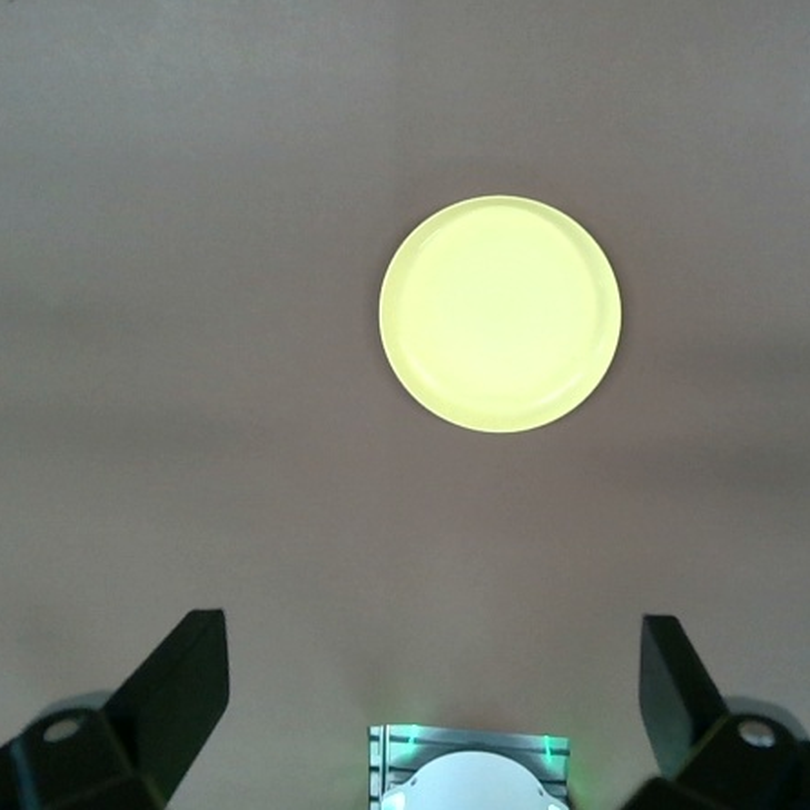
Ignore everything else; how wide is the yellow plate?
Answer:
about 186 mm
